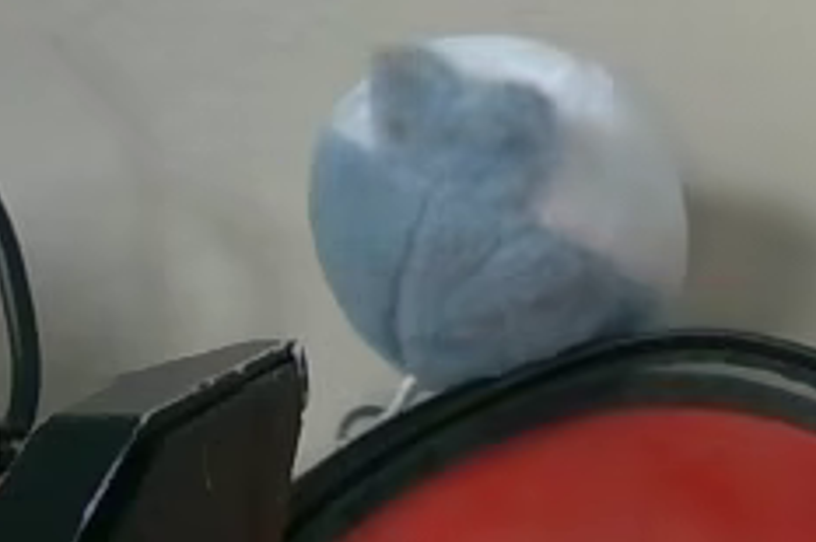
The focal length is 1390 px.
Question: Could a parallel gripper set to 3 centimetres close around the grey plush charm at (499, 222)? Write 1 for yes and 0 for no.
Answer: 0

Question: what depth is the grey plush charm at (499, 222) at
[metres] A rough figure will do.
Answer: ~0.26 metres

